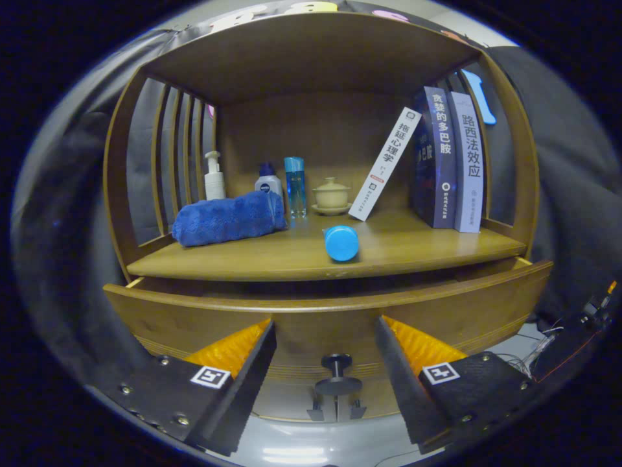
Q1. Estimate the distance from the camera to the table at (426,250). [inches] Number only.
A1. 8.1

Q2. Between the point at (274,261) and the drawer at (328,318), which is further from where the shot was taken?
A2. point at (274,261)

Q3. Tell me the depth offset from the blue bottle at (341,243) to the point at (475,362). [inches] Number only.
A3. -5.3

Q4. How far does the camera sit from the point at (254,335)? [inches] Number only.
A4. 4.6

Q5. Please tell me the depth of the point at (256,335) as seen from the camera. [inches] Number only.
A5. 4.6

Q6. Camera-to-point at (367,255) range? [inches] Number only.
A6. 8.2

